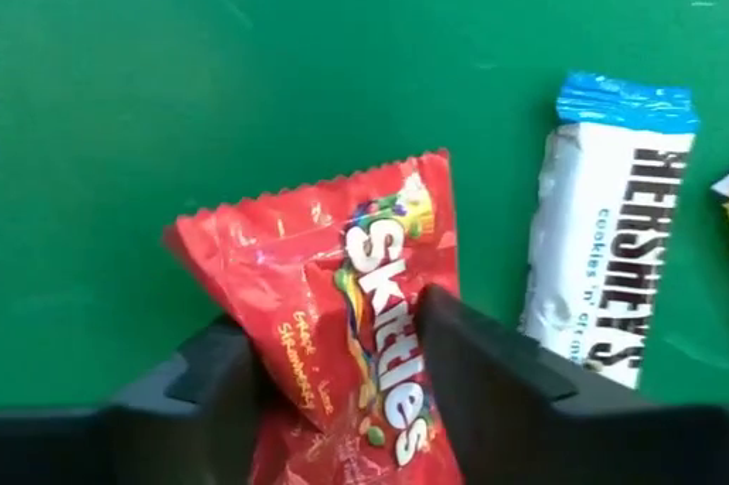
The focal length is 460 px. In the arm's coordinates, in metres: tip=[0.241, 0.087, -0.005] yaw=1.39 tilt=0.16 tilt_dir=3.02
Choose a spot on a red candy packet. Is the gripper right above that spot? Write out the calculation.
Red candy packet: pixel (316, 258)
Spot straight below the gripper: (350, 309)
Gap right in the picture ≈ -0.008 m
Gap up in the picture ≈ 0.018 m
Picture right, in the arm's axes = (cos(yaw), sin(yaw)) = (cos(1.39), sin(1.39)) = (0.180, 0.984)
Picture up, in the arm's axes = (-sin(yaw), cos(yaw)) = (-0.984, 0.180)
Move = gap right × picture right + gap up × picture up = -0.008 × (0.180, 0.984) + 0.018 × (-0.984, 0.180) = (-0.019, -0.005) m
Goal = tip + move = (0.241, 0.087) + (-0.019, -0.005) = (0.222, 0.082) m
Distance to move = √((-0.019)² + (-0.005)²) = 0.01965 m
Lined up (within 0.02 m)? 0.01965 < 0.02, so yes
